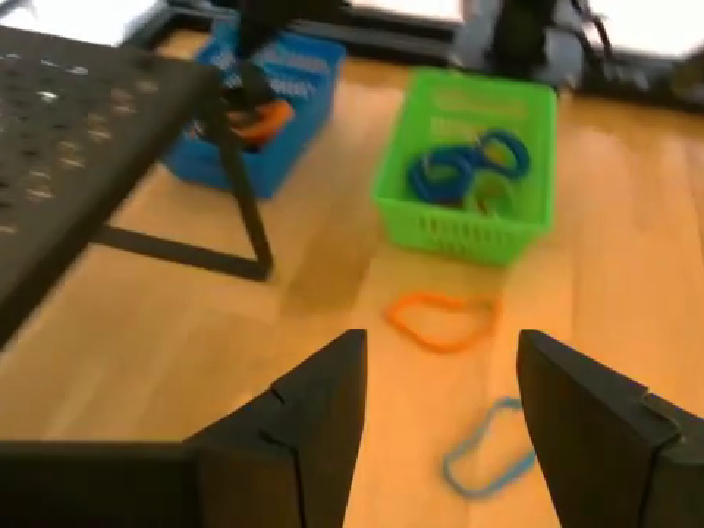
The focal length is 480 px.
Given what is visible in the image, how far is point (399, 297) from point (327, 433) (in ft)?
0.816

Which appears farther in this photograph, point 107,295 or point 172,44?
point 172,44

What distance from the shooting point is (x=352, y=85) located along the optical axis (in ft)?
1.528

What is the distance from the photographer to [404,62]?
0.480 m

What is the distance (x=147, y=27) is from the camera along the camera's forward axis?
508 millimetres

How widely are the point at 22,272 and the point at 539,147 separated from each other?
31.9cm

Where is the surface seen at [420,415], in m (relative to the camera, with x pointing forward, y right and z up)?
(0.267, 0.039, -0.087)

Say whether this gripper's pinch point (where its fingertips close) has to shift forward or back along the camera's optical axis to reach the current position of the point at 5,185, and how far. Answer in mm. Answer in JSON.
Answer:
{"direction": "forward", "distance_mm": 62}

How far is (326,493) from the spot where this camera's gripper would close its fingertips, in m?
0.046

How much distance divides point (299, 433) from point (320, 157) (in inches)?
14.20

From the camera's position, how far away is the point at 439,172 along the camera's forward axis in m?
0.360

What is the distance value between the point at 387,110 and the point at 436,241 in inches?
7.06

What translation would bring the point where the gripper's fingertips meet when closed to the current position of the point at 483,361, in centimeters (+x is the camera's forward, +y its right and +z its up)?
(17.7, 6.0, -4.0)

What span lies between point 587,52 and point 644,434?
0.484 metres

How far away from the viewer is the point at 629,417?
62 mm

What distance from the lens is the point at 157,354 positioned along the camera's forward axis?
0.983ft

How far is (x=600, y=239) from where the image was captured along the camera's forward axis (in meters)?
0.339

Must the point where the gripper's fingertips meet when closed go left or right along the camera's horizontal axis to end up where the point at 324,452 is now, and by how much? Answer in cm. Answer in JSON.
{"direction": "left", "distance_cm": 2.5}

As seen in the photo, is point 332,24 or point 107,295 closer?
point 107,295

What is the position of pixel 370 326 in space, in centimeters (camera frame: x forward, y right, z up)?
(30.4, 1.2, -4.0)

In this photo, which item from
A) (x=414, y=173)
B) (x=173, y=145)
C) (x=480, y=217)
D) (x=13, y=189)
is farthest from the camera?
(x=414, y=173)

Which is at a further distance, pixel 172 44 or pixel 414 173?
pixel 172 44

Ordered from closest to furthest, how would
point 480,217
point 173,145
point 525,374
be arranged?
point 525,374 → point 173,145 → point 480,217

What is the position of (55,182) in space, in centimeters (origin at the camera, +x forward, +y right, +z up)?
(17.0, -10.0, 2.7)

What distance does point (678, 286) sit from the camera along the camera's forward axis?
31.0 cm

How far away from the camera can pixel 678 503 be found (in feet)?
0.166

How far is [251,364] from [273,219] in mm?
118
